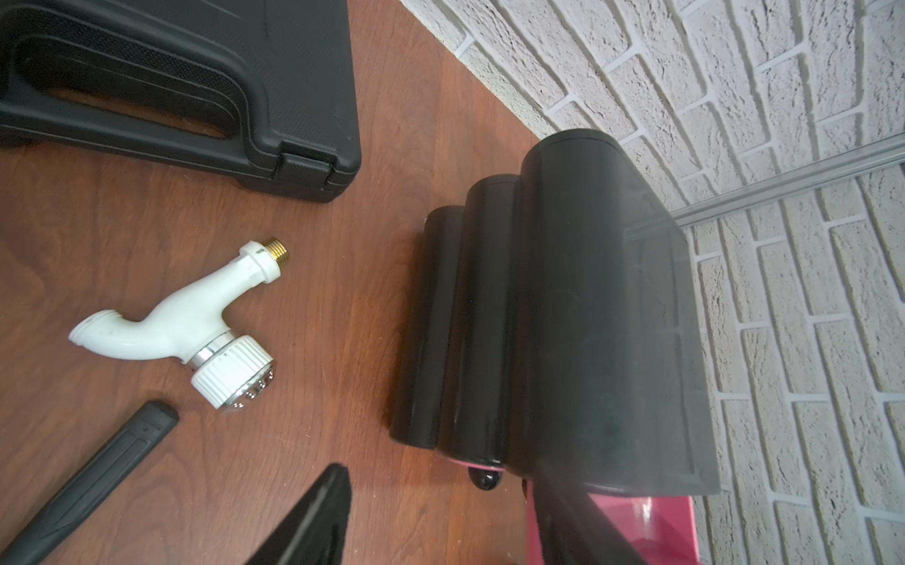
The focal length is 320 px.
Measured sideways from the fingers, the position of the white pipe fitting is 14.4 cm to the left.
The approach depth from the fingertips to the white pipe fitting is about 8.4 cm.
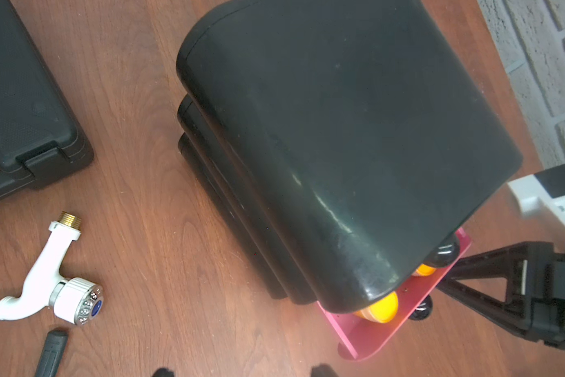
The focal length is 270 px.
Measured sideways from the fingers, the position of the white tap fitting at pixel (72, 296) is 15.9 cm to the left.
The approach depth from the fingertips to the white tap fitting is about 13.3 cm.
